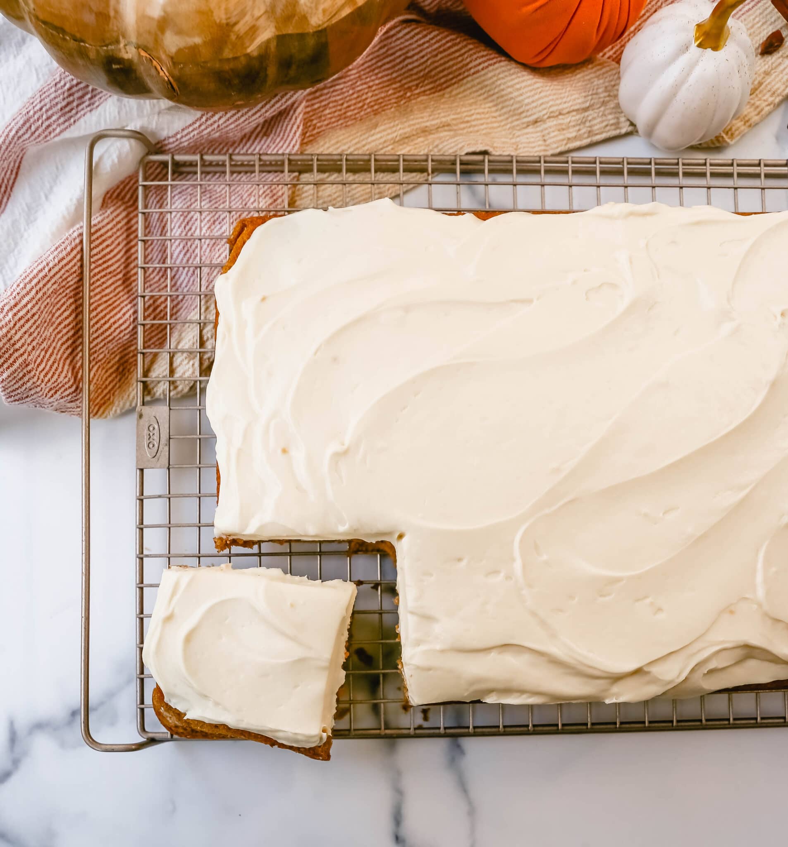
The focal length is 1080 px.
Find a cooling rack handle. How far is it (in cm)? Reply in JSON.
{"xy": [88, 439], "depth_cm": 53.7}
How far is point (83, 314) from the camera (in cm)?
53.8
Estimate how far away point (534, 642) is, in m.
0.47
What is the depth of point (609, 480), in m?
0.47
